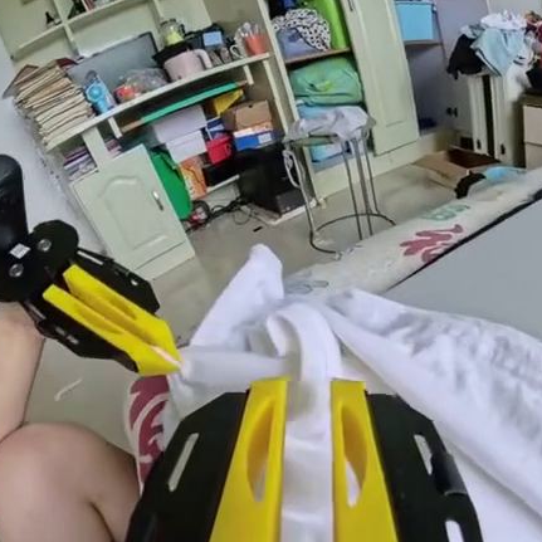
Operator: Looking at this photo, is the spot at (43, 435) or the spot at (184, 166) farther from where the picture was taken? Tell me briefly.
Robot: the spot at (184, 166)
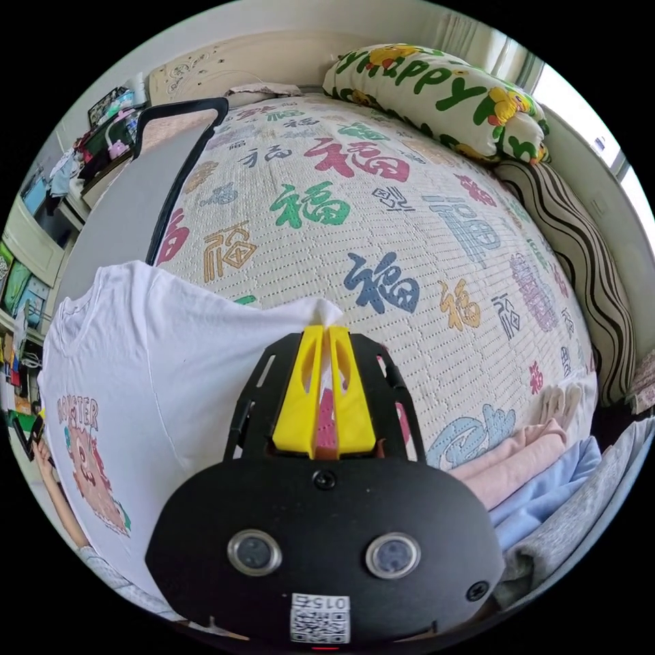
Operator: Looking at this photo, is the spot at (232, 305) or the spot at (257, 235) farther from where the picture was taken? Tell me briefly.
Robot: the spot at (257, 235)
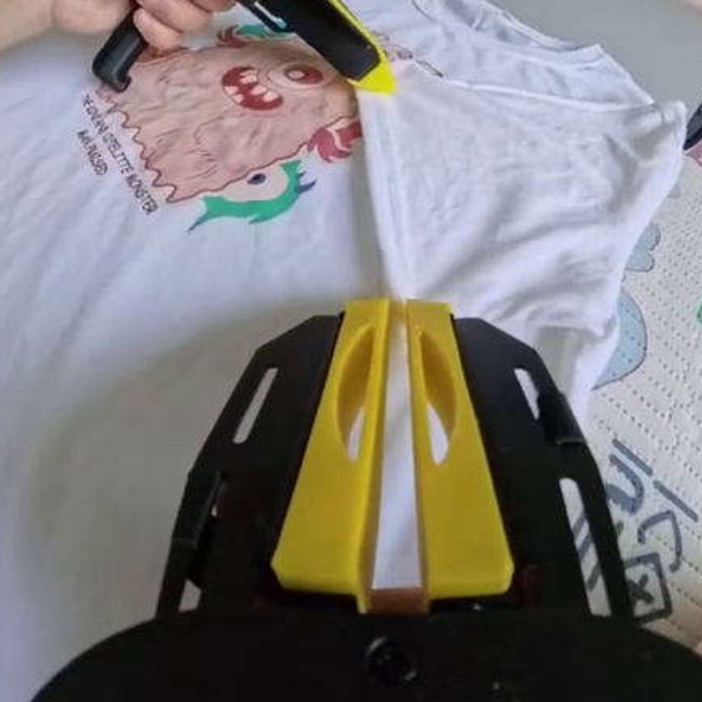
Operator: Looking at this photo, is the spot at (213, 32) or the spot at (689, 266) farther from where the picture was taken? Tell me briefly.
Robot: the spot at (213, 32)
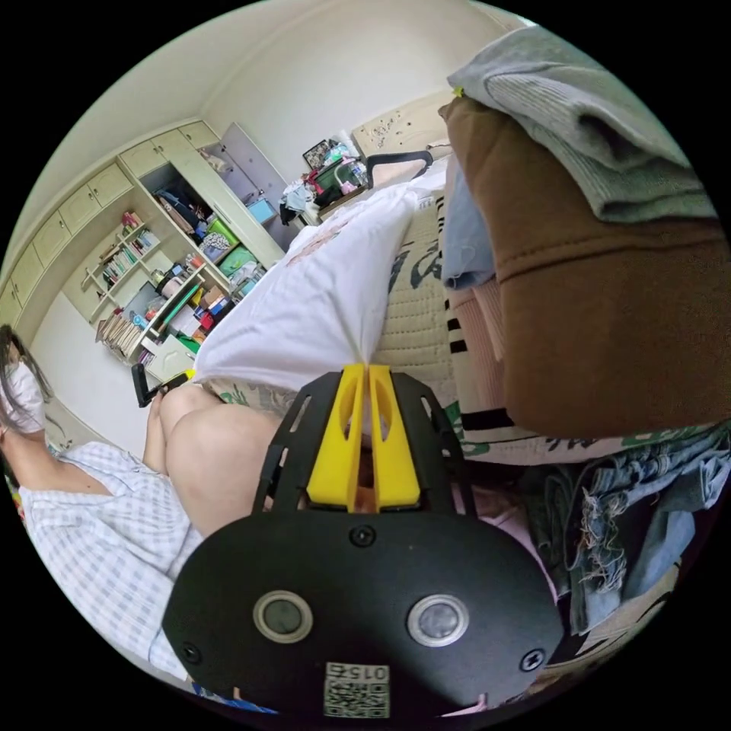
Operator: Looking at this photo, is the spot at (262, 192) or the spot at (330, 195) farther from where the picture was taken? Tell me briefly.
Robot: the spot at (262, 192)
